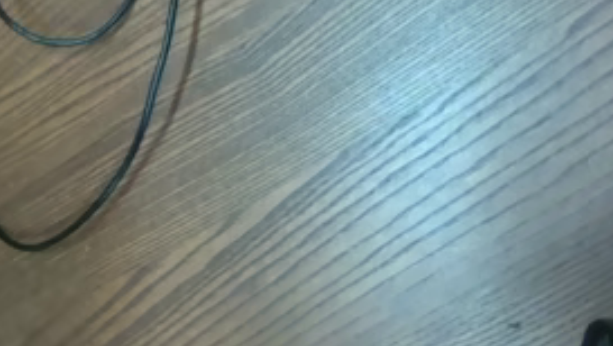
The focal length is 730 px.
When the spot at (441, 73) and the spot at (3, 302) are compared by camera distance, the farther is the spot at (3, 302).
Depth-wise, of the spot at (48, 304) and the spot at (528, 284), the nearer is the spot at (528, 284).
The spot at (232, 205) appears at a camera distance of 0.47 m.
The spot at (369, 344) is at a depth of 0.45 m.
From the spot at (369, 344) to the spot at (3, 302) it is 0.27 m.
